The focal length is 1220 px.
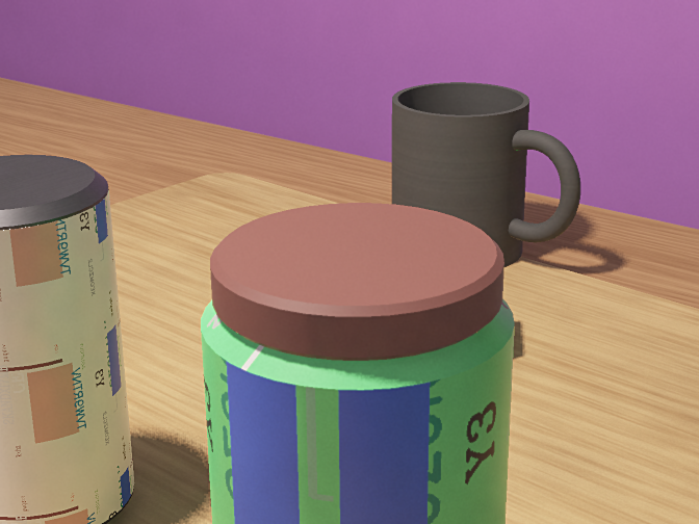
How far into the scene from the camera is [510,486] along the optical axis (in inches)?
17.65

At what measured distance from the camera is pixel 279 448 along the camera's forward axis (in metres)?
0.311

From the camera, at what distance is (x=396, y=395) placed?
30.1cm

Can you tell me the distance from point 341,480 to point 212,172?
0.518 meters

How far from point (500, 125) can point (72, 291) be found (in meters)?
0.288

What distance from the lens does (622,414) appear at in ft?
1.631

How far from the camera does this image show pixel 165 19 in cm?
117.3

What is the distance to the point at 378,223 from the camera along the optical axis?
350 mm

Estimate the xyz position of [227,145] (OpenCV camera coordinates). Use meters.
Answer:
(-0.086, -0.083, 0.863)

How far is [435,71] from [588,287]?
0.421m

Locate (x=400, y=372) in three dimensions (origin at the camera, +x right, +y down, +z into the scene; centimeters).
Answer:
(1.3, 2.7, 30.2)

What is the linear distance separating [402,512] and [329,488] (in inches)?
0.79

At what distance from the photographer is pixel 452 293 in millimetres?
304

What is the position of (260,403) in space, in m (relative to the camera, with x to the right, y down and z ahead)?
(-0.023, 0.036, 0.309)

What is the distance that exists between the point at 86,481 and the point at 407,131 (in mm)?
280

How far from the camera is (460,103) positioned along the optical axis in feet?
2.199

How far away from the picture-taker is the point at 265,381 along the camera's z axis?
30.6 cm
